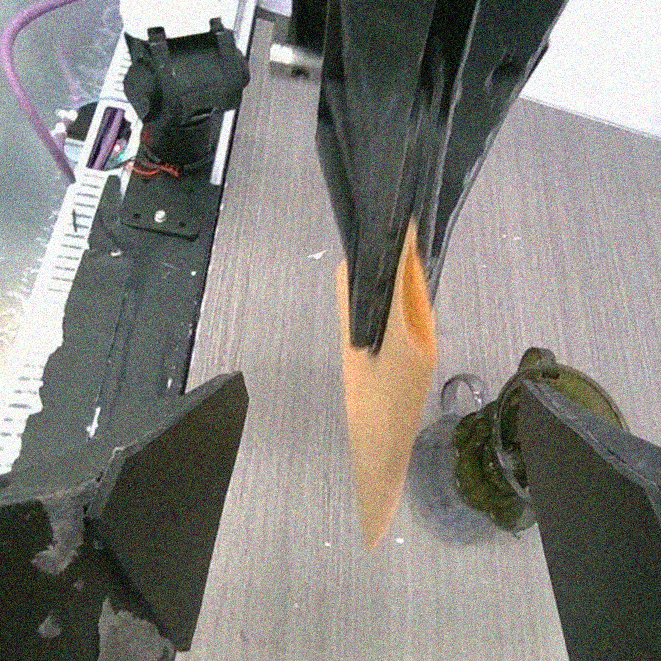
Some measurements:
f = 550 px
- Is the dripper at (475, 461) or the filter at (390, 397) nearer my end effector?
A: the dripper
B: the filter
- B
